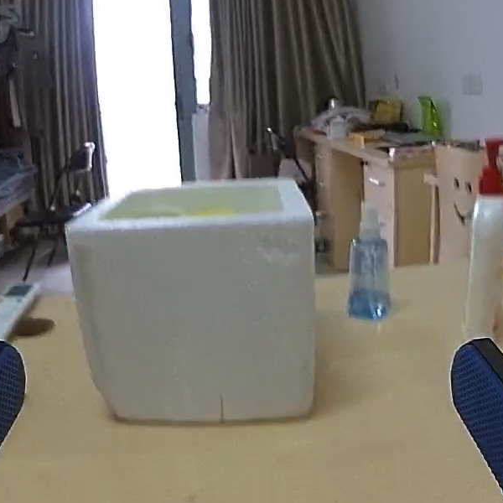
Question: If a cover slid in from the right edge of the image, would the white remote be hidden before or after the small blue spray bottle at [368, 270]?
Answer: after

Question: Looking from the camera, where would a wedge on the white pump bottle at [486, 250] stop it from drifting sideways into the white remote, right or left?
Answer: left

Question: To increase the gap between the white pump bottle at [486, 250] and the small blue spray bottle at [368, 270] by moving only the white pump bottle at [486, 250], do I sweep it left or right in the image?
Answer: right

